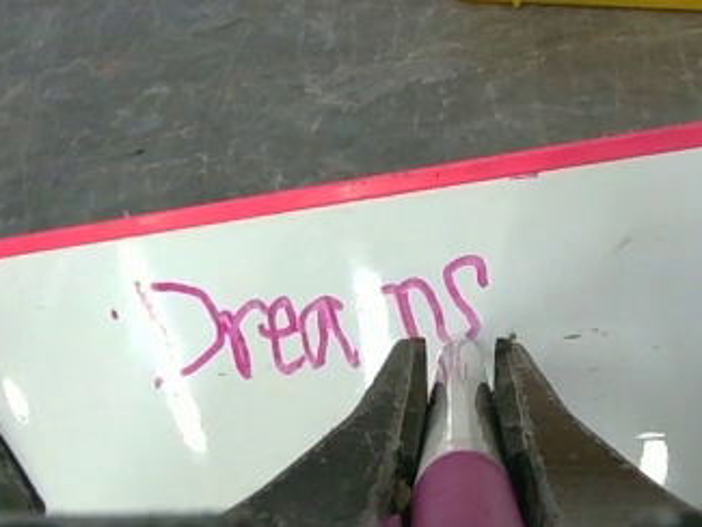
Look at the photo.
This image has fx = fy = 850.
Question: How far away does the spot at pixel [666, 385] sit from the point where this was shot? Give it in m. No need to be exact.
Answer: Approx. 0.19 m.

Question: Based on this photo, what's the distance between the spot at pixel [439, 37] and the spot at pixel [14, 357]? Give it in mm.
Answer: Approx. 315 mm.

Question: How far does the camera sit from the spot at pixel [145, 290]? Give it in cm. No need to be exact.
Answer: Approx. 25 cm.

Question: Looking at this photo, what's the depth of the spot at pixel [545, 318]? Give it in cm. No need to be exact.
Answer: Approx. 20 cm.

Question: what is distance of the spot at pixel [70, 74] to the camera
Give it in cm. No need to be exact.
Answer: Approx. 62 cm.

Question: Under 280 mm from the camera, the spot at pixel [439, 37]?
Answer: No.

